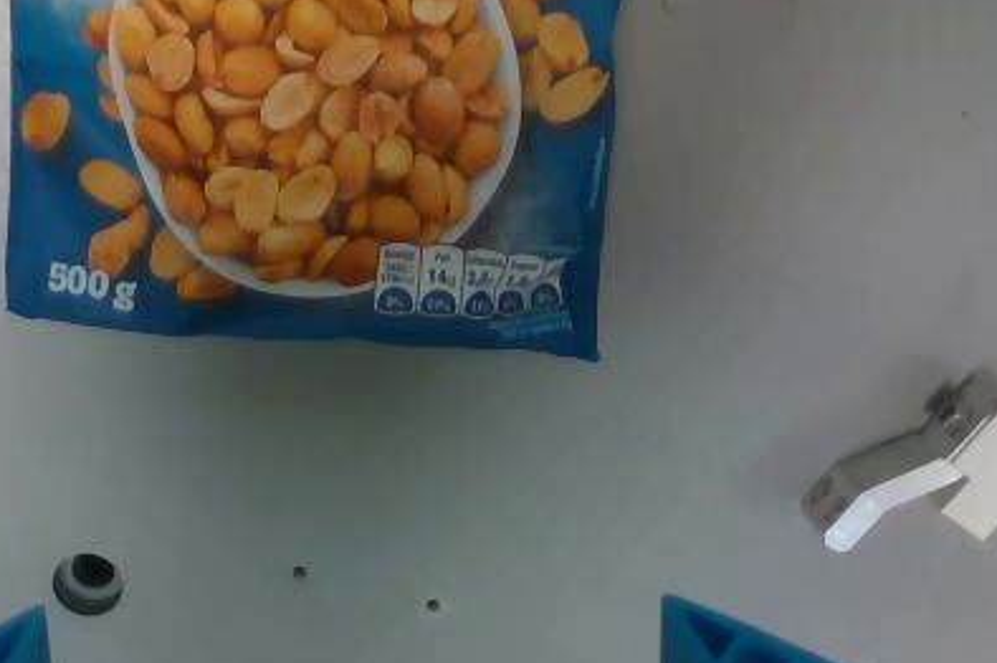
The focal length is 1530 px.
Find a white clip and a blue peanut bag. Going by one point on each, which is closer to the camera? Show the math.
White clip: pixel (932, 471), depth ≈ 37.7 cm
Blue peanut bag: pixel (315, 112), depth ≈ 32.9 cm
Depths: 32.9 < 37.7
Closer: blue peanut bag
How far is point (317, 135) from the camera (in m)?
0.33
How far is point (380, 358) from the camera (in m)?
0.38
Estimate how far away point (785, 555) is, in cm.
40.7
